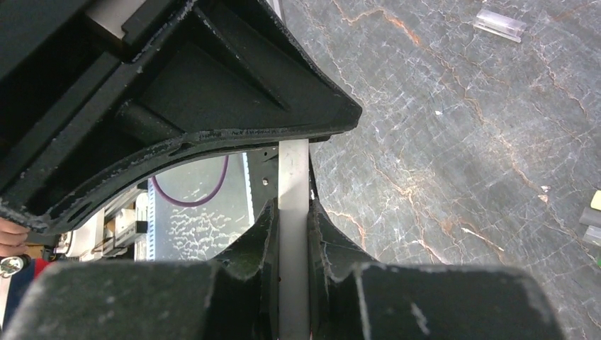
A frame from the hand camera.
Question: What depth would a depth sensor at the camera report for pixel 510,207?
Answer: 24.0 cm

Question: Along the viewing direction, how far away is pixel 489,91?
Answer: 26.3 cm

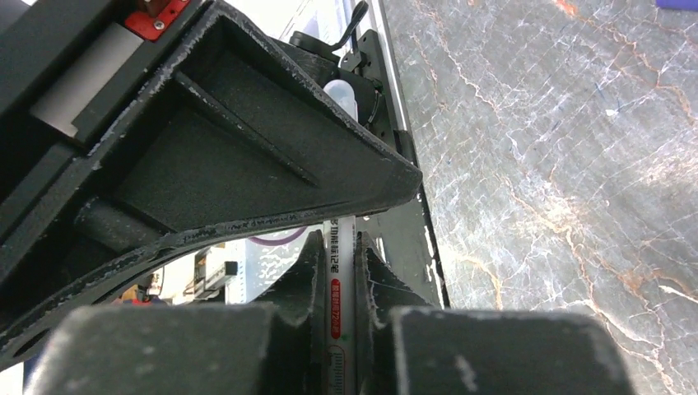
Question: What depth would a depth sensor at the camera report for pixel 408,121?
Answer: 38.0 cm

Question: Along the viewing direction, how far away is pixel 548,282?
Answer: 24.6 cm

